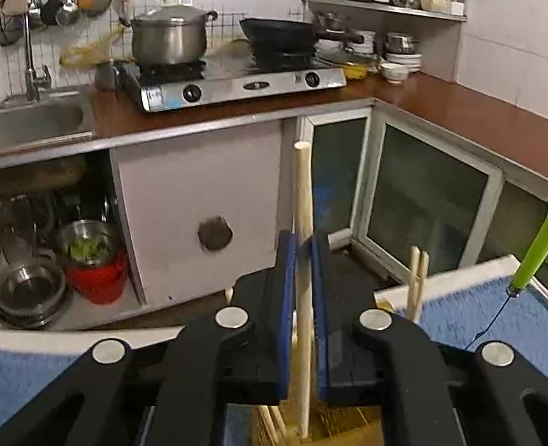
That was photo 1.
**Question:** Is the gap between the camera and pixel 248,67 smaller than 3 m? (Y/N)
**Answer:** Y.

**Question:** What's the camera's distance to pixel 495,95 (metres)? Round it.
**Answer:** 1.4 m.

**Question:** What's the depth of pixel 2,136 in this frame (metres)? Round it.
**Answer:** 0.9 m.

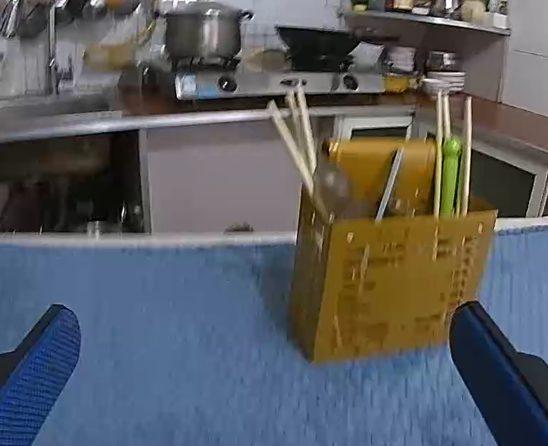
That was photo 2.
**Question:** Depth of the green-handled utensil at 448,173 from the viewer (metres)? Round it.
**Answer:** 0.4 m.

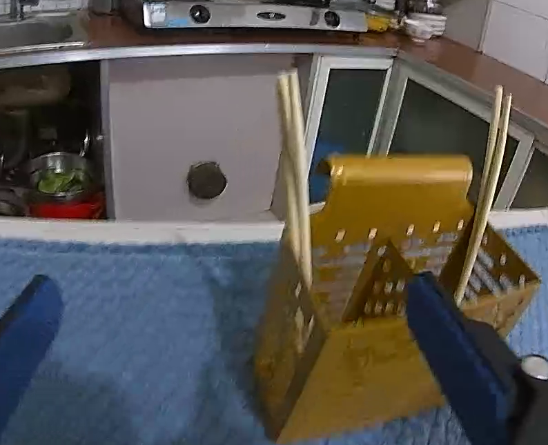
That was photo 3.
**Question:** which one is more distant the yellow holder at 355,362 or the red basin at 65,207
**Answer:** The red basin.

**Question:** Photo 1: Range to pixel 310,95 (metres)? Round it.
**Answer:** 1.3 m.

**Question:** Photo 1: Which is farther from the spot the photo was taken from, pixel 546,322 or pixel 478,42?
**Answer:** Pixel 478,42.

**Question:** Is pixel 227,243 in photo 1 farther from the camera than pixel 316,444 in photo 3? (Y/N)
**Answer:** Y.

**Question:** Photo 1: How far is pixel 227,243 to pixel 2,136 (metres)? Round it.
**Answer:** 0.8 m.

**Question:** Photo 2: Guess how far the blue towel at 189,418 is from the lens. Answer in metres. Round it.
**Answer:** 0.3 m.

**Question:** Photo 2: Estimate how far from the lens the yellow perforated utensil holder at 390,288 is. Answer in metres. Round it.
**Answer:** 0.3 m.

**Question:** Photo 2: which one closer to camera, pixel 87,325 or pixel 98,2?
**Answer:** Pixel 87,325.

